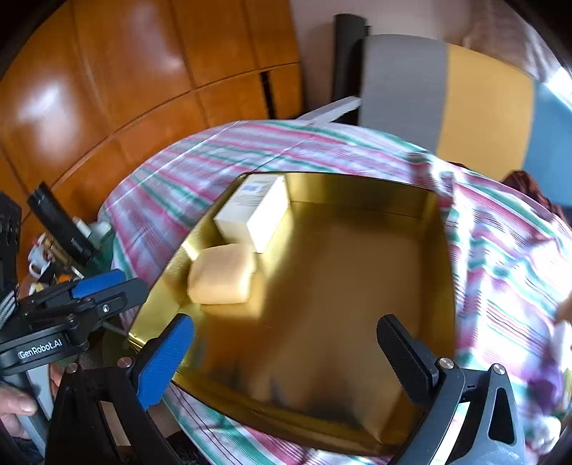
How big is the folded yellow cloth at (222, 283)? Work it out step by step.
Actual span ≈ 6.1 cm
Opposite edges: (222, 245), (222, 304)
Span in pixels = 304 − 245 = 59 px
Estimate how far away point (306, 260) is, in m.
0.24
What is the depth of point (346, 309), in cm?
20.0
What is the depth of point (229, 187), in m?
0.28
